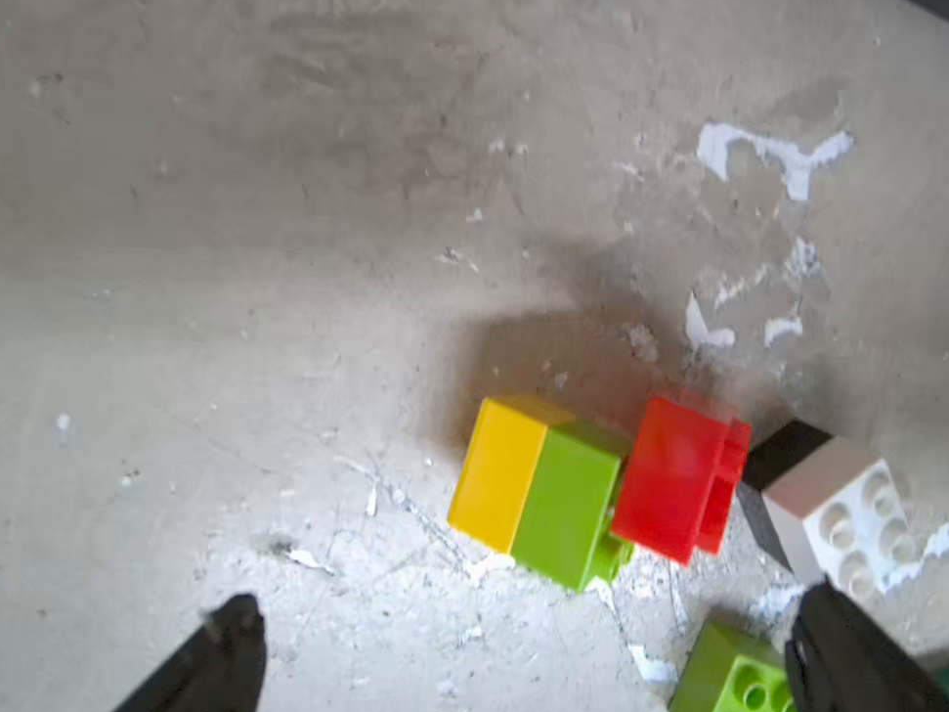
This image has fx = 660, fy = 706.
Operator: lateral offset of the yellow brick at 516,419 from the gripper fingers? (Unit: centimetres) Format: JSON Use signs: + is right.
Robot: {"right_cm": -0.7}
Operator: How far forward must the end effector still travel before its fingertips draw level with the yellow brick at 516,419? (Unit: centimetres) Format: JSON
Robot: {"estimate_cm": 6.9}
